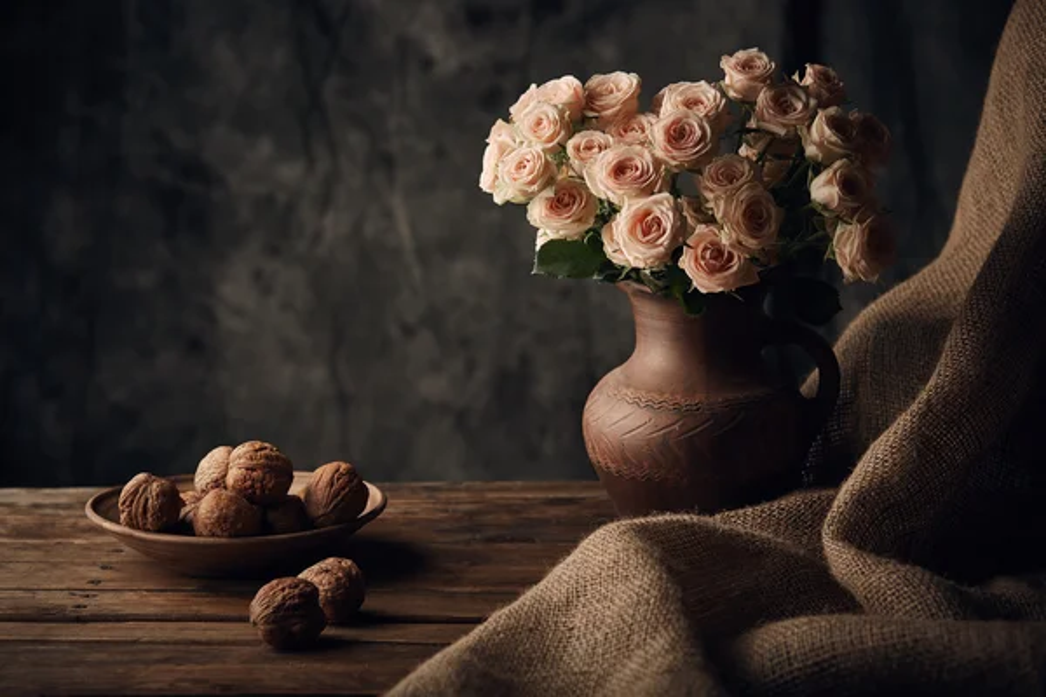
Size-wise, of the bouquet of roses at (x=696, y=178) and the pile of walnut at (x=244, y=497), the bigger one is the bouquet of roses.
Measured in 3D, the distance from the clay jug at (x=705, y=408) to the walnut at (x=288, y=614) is 28.0 cm.
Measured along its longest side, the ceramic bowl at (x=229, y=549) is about 16.3 cm.
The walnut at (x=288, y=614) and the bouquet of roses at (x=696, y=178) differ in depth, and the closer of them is the walnut.
